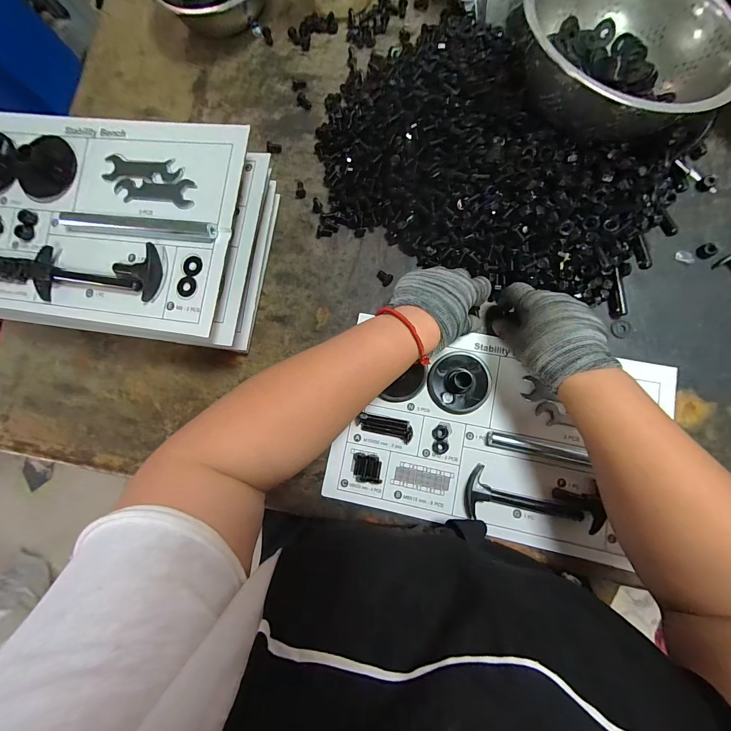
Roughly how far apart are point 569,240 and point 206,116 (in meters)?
0.522

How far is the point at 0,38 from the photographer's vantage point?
0.884 metres

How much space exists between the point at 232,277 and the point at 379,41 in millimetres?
412

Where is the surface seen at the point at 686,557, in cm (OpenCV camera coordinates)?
(23.1, 13.8, 23.2)

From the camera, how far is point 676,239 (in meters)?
0.389

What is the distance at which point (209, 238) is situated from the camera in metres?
0.325

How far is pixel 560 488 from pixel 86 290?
0.559 m

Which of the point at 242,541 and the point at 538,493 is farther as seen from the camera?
the point at 538,493

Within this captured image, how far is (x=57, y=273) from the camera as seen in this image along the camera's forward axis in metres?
0.342

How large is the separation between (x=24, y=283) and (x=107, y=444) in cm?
20.6

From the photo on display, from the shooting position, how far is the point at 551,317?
30.5 cm

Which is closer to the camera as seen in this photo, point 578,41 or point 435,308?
point 435,308

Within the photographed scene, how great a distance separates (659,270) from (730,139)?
190mm

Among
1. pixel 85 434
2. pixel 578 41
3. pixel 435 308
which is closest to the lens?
pixel 435 308

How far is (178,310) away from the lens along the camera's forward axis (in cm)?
33.1

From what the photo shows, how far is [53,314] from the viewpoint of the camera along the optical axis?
361 millimetres

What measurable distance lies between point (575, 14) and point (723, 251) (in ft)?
1.016

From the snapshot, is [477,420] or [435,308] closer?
[435,308]

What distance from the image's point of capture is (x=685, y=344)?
0.376m

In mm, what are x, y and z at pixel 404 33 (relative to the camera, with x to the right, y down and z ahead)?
(56, -469, 455)

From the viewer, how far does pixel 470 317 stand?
371 mm

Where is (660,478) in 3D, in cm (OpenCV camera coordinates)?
(22.1, 8.5, 24.2)

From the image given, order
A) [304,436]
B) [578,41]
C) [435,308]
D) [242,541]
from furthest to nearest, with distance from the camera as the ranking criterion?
[578,41] > [435,308] > [304,436] > [242,541]
